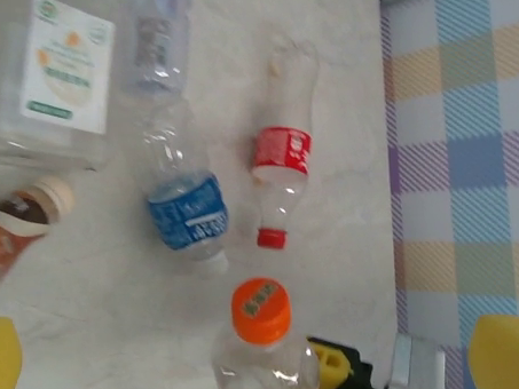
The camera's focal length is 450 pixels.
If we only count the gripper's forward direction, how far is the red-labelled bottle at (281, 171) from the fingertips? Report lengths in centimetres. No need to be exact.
Roughly 36 cm ahead of the tips.
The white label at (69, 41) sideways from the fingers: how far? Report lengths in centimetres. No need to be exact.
About 12 cm to the left, I think.
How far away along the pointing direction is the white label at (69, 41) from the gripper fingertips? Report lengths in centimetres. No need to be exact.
25 cm forward.
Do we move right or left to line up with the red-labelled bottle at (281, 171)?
Looks like right.
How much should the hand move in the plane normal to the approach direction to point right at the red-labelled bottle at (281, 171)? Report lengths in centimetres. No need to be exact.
The gripper should go 4 cm to the right and 14 cm down.
